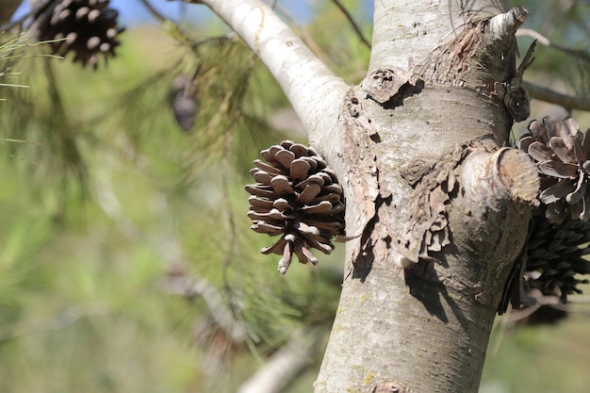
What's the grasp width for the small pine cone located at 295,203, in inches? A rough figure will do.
approx. 2 inches
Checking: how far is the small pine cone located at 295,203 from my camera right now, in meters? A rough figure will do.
approx. 0.56 meters
